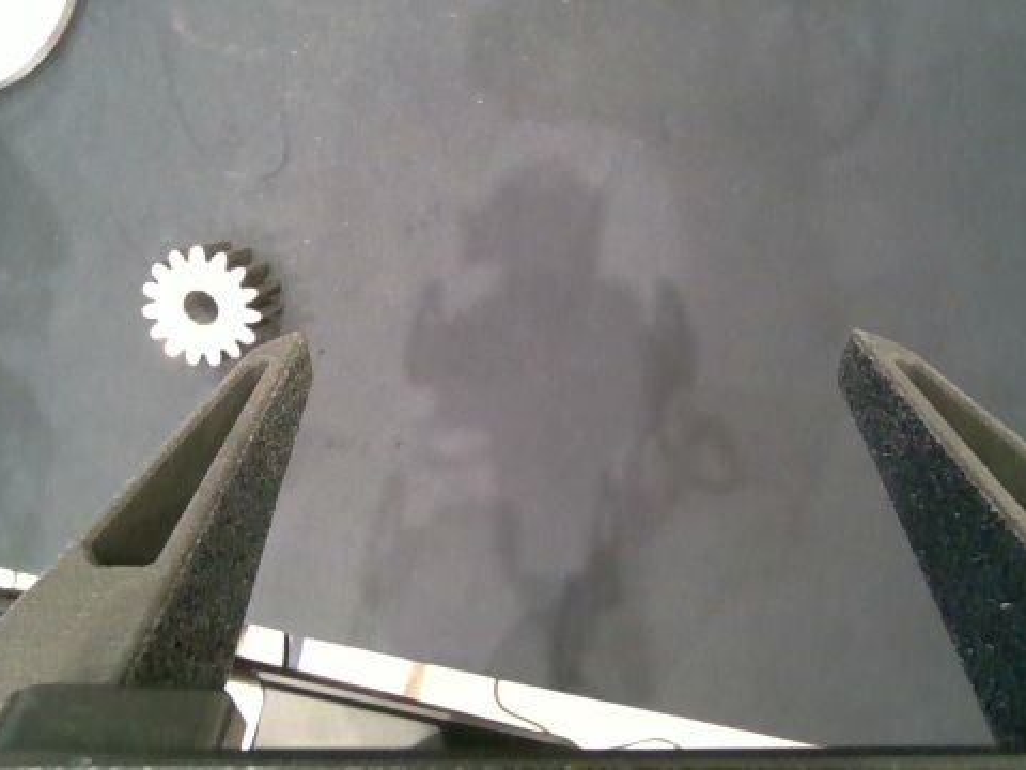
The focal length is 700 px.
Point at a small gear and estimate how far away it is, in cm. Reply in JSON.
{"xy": [210, 309], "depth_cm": 30.6}
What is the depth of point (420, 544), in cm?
35.5
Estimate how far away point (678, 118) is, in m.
0.297
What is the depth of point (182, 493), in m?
0.091
